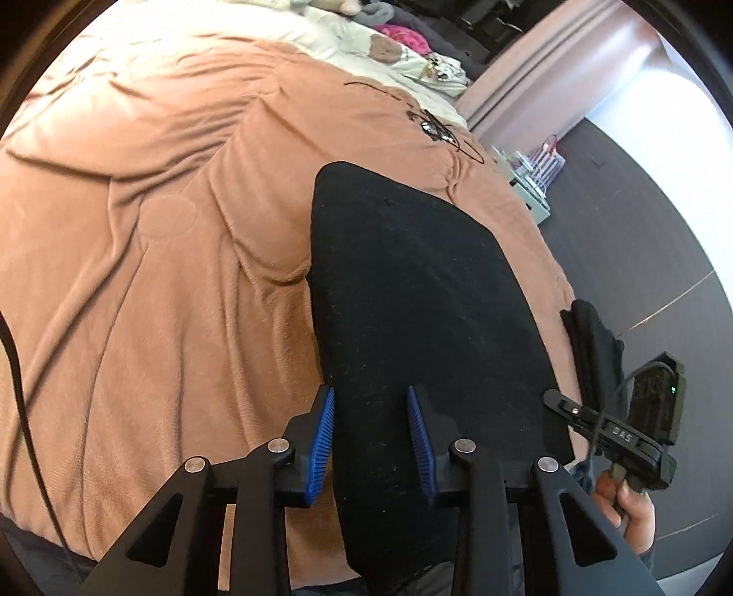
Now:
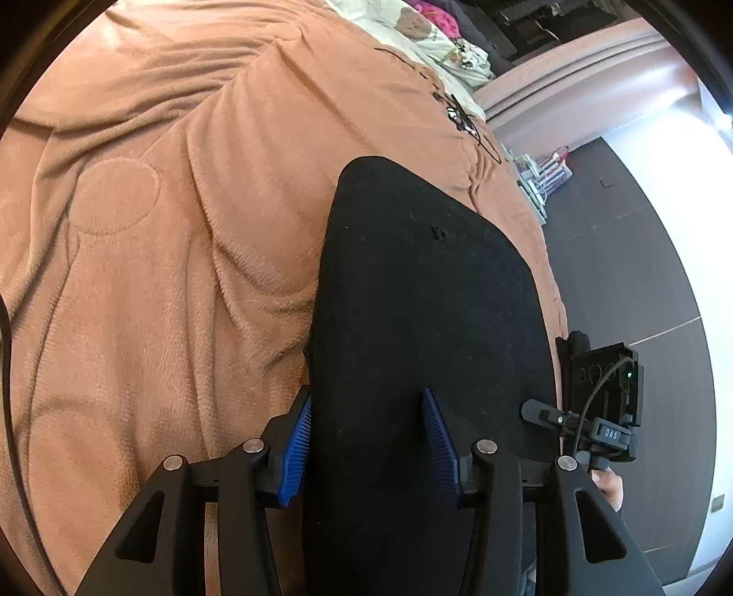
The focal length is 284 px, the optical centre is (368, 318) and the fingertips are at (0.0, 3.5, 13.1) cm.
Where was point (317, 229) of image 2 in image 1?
[304, 228]
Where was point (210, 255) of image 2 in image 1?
[232, 246]
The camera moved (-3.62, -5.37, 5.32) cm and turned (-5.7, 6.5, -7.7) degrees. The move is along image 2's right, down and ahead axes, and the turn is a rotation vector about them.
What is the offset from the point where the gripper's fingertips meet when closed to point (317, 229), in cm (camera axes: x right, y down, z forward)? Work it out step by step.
Same point in image 1: (304, 228)
Lens distortion: too large to triangulate
Estimated depth ≈ 15.6 cm
Right of the camera ≈ -2.9 cm
Down from the camera ≈ -5.1 cm
Offset = (right, down, depth) - fingertips = (-2.9, -5.1, 15.6) - (0.0, 3.5, 13.1) = (-2.9, -8.6, 2.5) cm
Between the fingers? no
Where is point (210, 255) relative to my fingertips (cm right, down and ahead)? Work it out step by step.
Same point in image 1: (232, 246)
Lens distortion: too large to triangulate
Estimated depth ≈ 11.1 cm
Right of the camera ≈ -7.1 cm
Down from the camera ≈ -2.8 cm
Offset = (right, down, depth) - fingertips = (-7.1, -2.8, 11.1) - (0.0, 3.5, 13.1) = (-7.1, -6.3, -2.0) cm
Between the fingers? no
